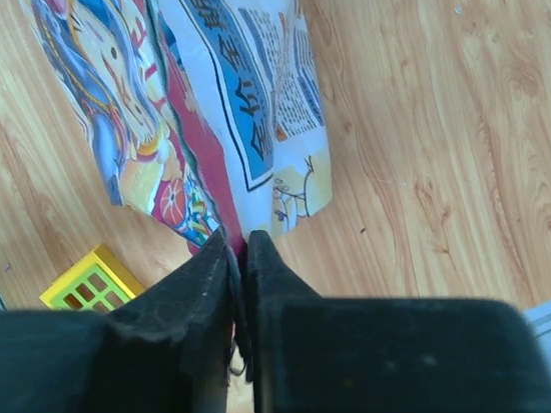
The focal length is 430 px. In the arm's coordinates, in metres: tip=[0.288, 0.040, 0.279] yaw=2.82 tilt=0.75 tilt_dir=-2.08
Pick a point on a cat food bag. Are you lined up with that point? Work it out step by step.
Cat food bag: at (167, 27)
Spot straight below the gripper: (208, 166)
Gap right in the image ≈ -0.022 m
Gap up in the image ≈ 0.070 m
Image right, in the arm's axes = (cos(yaw), sin(yaw)) = (cos(2.82), sin(2.82)) = (-0.949, 0.316)
Image up, in the arm's axes = (-sin(yaw), cos(yaw)) = (-0.316, -0.949)
Move = gap right × image right + gap up × image up = -0.022 × (-0.949, 0.316) + 0.070 × (-0.316, -0.949) = (-0.001, -0.073) m
Target = tip + move = (0.288, 0.040) + (-0.001, -0.073) = (0.287, -0.033) m
Distance to move = √((-0.001)² + (-0.073)²) = 0.073 m
Lined up (within 0.02 m)? 0.073 ≥ 0.02, so no
